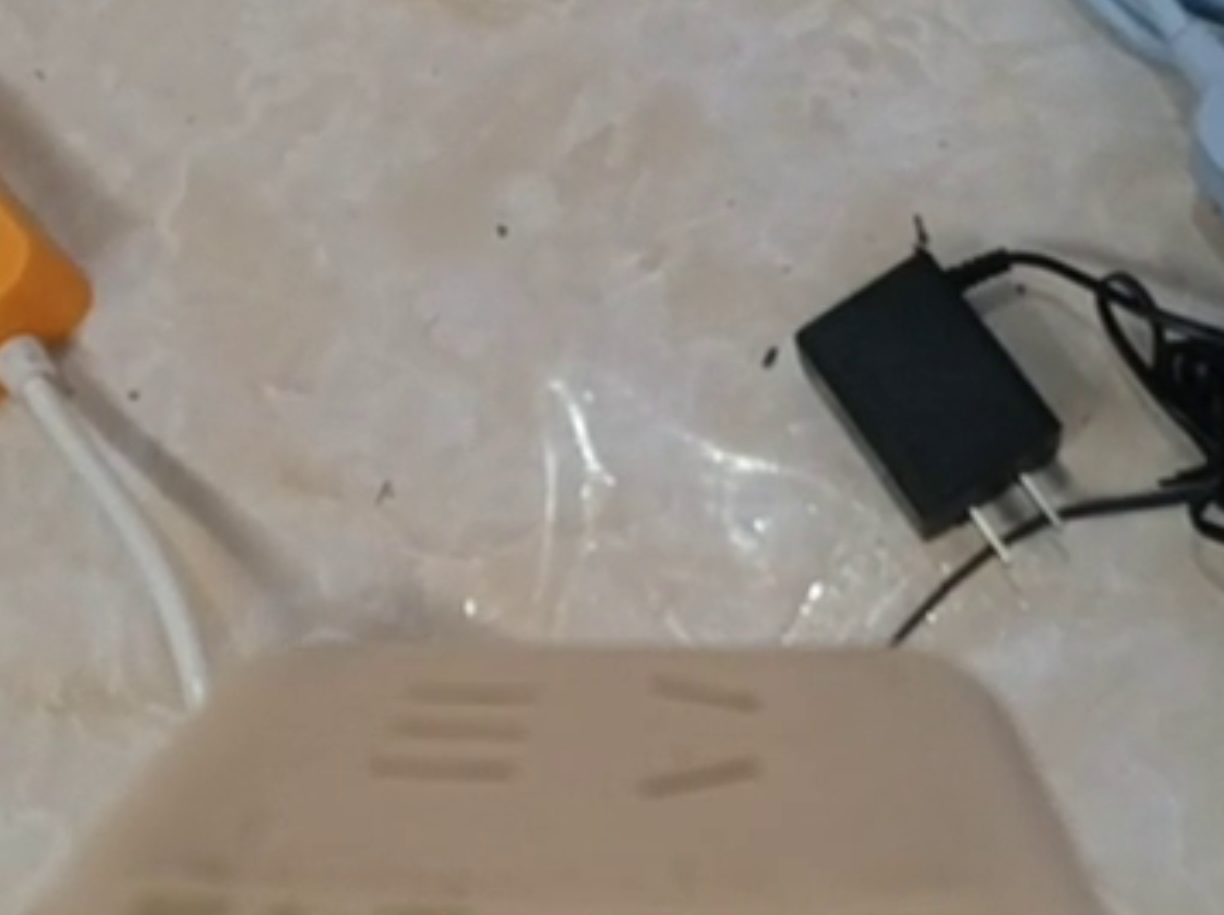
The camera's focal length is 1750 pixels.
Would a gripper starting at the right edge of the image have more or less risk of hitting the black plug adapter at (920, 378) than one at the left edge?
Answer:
more
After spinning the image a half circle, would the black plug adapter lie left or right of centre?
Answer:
left
